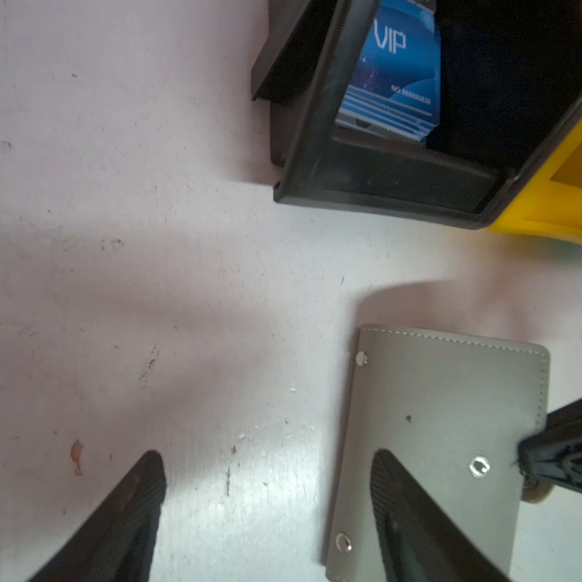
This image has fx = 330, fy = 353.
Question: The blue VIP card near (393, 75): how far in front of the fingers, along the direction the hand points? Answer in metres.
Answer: 0.128 metres

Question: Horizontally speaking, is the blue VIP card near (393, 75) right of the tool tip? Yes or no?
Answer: Yes

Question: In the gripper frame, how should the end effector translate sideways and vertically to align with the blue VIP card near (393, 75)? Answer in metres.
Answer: Right 0.066 metres and up 0.103 metres

